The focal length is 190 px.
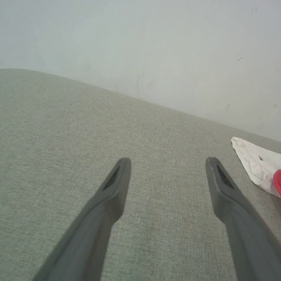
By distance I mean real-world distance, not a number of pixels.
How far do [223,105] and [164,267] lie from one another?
474 millimetres

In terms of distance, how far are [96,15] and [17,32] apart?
226 millimetres

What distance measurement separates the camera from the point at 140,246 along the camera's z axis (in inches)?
6.47

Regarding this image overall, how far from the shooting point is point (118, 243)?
0.165m

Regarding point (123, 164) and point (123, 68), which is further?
point (123, 68)

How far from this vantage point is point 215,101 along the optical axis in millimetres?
523

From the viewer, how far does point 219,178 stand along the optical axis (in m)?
0.083

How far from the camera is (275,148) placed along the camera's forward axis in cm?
35.1

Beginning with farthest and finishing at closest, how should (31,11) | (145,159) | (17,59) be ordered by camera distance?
(17,59)
(31,11)
(145,159)

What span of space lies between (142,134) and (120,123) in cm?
4.2

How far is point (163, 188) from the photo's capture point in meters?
0.213

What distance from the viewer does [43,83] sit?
0.390 metres

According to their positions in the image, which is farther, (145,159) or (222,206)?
(145,159)

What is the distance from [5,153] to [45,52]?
432 mm

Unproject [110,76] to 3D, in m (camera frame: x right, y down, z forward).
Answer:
(-0.082, -0.179, 0.556)

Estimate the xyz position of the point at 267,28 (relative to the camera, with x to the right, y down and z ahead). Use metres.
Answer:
(0.289, -0.261, 0.390)

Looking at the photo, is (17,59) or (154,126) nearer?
(154,126)

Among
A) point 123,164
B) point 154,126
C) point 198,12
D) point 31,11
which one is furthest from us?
point 31,11

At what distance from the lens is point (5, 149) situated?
0.230 metres

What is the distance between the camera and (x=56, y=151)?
0.775ft

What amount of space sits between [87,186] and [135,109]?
19.9 cm

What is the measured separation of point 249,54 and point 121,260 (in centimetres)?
49.9

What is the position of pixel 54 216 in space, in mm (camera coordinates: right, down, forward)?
(-71, 64, 177)
